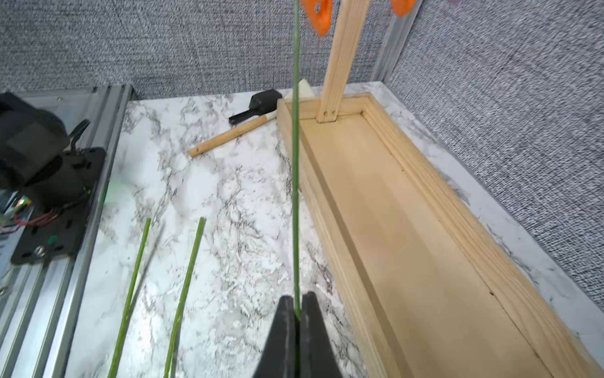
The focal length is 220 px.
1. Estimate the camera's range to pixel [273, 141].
47.1 centimeters
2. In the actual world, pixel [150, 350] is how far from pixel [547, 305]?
47.3 centimeters
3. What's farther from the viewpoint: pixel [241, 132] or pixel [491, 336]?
pixel [241, 132]
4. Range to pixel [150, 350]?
24.5 centimeters
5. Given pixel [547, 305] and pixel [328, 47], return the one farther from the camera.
pixel [328, 47]
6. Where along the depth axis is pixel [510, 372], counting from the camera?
28.1 centimeters
